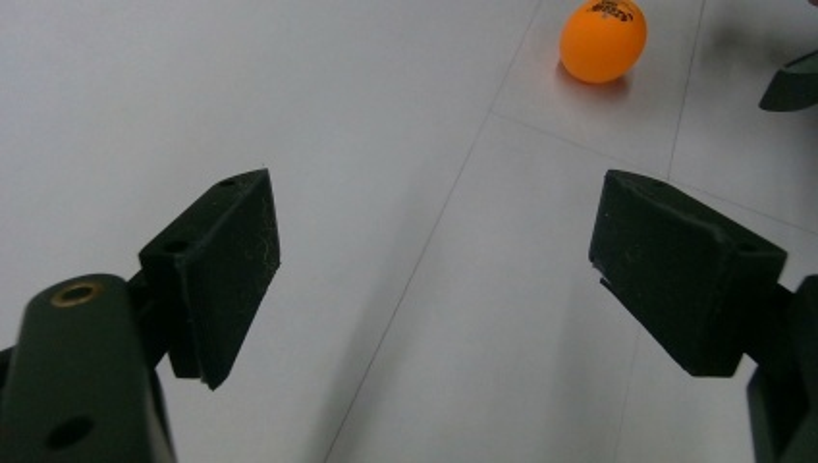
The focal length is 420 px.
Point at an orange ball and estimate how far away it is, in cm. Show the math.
Pixel: (602, 39)
Edge pixels: (562, 41), (645, 41)
Apparent size = 645 - 562 = 83 px
Real size: about 3.8 cm
Distance = focal length * real size / apparent size = 420 * 3.8 / 83 = 19.2 cm
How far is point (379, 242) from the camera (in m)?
0.178
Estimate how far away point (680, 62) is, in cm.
23.8
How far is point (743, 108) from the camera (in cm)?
22.4
